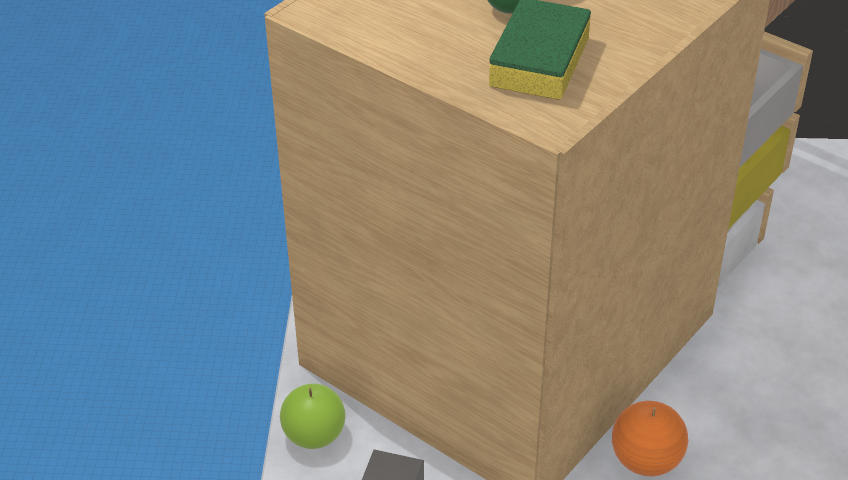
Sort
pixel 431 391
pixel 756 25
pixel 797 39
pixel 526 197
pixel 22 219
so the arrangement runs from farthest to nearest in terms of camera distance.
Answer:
pixel 22 219
pixel 797 39
pixel 431 391
pixel 756 25
pixel 526 197

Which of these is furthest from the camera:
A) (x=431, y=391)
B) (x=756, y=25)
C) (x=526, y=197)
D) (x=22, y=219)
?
(x=22, y=219)

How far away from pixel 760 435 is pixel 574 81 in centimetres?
46.8

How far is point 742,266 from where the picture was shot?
156.4 cm

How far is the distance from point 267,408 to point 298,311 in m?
0.894

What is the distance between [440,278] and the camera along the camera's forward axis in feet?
4.008

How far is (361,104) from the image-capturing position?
3.805 feet

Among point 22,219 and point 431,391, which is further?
point 22,219

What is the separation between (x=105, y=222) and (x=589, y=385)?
1497mm

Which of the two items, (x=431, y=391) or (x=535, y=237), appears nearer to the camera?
(x=535, y=237)

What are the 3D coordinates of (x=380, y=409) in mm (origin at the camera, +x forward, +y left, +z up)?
(1407, 43, -166)

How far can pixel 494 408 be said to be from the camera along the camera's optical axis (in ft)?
4.191

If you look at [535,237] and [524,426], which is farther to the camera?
[524,426]

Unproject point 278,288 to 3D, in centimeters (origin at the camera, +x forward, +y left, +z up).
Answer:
(246.7, 25.0, -8.3)

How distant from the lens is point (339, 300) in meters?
1.345

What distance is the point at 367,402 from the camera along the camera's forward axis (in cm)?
141.6

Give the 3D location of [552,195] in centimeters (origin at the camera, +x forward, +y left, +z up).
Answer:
(107.1, -9.6, 3.3)

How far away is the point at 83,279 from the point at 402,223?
1400 millimetres

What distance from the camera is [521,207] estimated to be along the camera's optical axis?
110.2cm

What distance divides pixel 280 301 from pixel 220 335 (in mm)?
123

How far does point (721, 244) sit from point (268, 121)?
1524 millimetres

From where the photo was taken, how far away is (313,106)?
1.203 meters

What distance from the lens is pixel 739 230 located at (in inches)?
59.32
